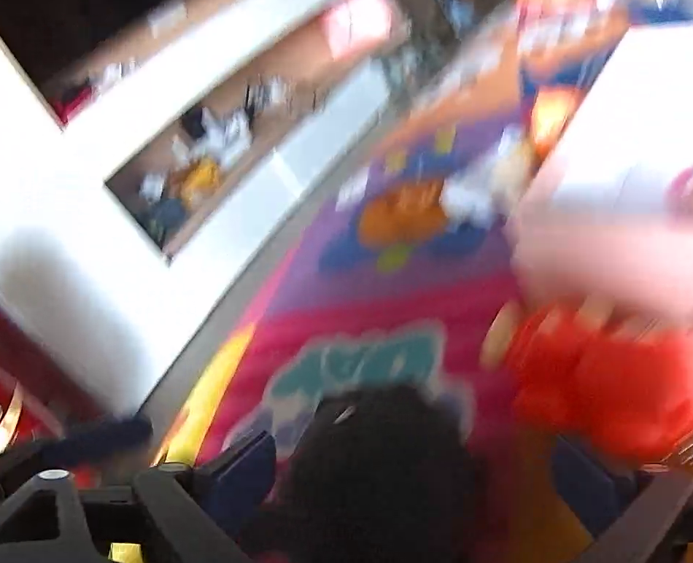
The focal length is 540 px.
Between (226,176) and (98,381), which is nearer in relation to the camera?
(98,381)

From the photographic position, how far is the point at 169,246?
5.579 ft

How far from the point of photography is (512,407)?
232 mm

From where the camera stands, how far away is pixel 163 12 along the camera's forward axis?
1.750 meters

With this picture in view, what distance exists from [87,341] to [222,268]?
0.526 metres

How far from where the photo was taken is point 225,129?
6.941 ft

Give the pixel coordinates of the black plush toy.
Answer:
(376, 488)

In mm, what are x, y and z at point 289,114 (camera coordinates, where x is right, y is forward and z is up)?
(-237, 2098, 662)

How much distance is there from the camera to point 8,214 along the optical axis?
130.9cm

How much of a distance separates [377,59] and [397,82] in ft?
0.483

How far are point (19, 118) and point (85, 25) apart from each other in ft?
1.463

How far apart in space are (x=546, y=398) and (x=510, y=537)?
0.185 feet

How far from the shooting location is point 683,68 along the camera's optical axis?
0.268m

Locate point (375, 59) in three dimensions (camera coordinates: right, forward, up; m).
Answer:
(0.109, 2.299, 0.995)

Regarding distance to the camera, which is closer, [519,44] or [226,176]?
[519,44]

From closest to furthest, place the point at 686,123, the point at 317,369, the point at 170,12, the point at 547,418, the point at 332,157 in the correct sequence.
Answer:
the point at 547,418
the point at 686,123
the point at 317,369
the point at 170,12
the point at 332,157

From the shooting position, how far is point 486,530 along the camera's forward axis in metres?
0.194

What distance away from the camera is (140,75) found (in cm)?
161.1
